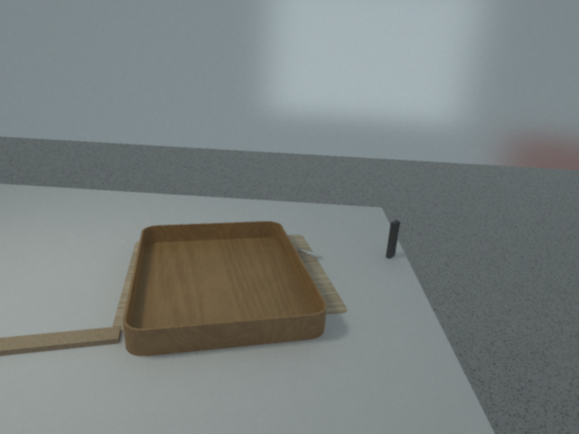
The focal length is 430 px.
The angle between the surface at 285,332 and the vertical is 0°.
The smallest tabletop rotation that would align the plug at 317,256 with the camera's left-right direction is 34°.
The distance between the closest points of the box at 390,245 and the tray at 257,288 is 0.15 m.
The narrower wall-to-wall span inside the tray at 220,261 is 0.21 m.
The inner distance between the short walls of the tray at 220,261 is 0.26 m.
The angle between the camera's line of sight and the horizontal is 21°.
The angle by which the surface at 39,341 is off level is 0°.
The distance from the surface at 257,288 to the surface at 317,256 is 0.13 m.
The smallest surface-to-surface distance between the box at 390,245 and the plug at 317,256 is 0.10 m.
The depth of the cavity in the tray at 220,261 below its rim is 0.03 m.
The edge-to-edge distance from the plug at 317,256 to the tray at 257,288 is 0.02 m.
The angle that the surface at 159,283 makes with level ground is 0°.
